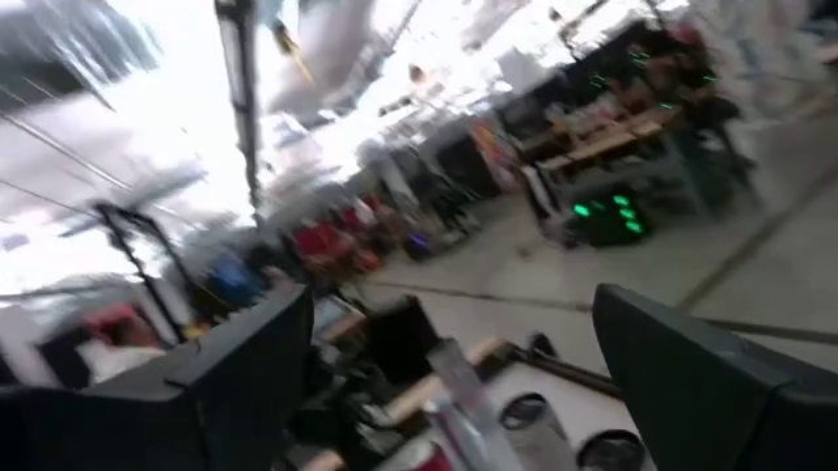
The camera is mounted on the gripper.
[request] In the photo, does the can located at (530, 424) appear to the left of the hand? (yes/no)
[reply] No
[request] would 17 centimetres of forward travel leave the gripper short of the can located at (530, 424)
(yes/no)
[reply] Yes
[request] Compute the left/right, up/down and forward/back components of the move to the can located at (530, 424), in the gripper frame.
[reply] Right by 10.1 centimetres, down by 26.3 centimetres and forward by 22.9 centimetres
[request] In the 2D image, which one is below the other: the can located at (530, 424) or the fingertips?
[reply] The can located at (530, 424)
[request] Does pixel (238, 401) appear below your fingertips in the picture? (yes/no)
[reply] Yes
